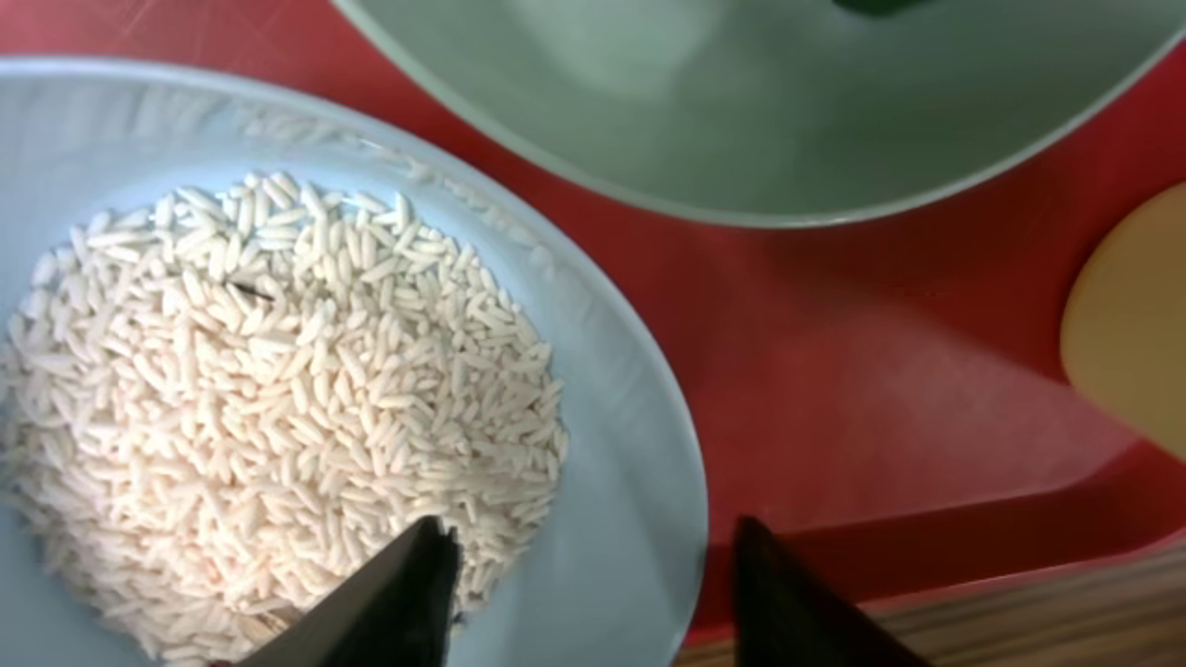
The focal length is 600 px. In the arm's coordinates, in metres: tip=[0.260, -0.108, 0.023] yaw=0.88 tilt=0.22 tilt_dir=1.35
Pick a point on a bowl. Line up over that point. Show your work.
Bowl: pixel (751, 112)
Spot straight below the gripper: (557, 436)
Gap right in the picture ≈ 0.035 m
Gap up in the picture ≈ 0.066 m
Picture right, in the arm's axes = (cos(yaw), sin(yaw)) = (cos(0.88), sin(0.88)) = (0.637, 0.771)
Picture up, in the arm's axes = (-sin(yaw), cos(yaw)) = (-0.771, 0.637)
Move = gap right × picture right + gap up × picture up = 0.035 × (0.637, 0.771) + 0.066 × (-0.771, 0.637) = (-0.029, 0.069) m
Target = tip + move = (0.260, -0.108) + (-0.029, 0.069) = (0.231, -0.039) m
Distance to move = √((-0.029)² + 0.069²) = 0.075 m
Lined up before the move (within 0.02 m)? 0.075 ≥ 0.02, so no
